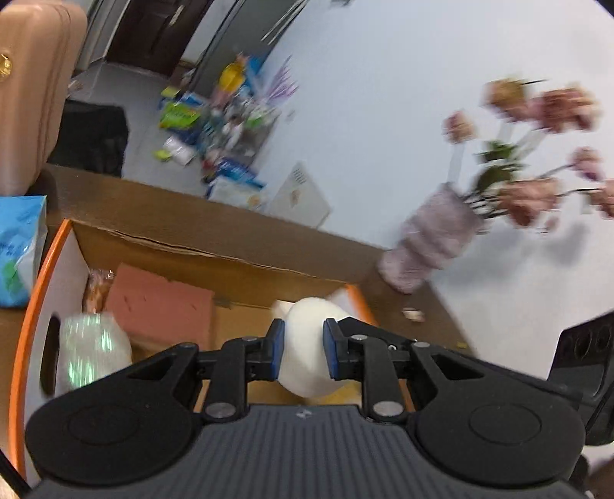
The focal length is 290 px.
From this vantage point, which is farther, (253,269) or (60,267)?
(253,269)

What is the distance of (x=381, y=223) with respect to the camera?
0.966 metres

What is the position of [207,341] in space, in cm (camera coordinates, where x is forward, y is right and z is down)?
(23.7, -8.8, 7.5)

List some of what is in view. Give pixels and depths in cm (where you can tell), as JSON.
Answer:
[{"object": "blue packet", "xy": [19, 246]}, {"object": "open cardboard box", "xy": [184, 250], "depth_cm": 25.3}, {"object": "pink sponge slab", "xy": [159, 303], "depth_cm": 23.2}, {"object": "white soft ball", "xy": [305, 346], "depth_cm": 14.6}, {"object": "bread-like packet", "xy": [96, 292], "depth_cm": 21.5}]

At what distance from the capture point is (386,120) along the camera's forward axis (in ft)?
3.305

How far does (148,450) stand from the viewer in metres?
0.040

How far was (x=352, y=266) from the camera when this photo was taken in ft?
1.827

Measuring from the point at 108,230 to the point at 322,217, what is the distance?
1038mm

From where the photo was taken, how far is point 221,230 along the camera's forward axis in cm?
41.1

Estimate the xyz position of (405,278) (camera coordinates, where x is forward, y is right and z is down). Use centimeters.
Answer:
(58.1, 21.1, 4.6)

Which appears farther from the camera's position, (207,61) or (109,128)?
(207,61)

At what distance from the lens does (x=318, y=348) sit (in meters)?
0.146

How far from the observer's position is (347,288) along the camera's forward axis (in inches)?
14.16

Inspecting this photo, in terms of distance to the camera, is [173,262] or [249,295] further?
[249,295]

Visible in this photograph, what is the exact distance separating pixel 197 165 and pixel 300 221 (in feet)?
3.886

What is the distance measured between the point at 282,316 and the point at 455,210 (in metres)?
0.380

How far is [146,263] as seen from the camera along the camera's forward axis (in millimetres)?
241

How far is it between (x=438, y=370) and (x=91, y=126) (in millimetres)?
1027
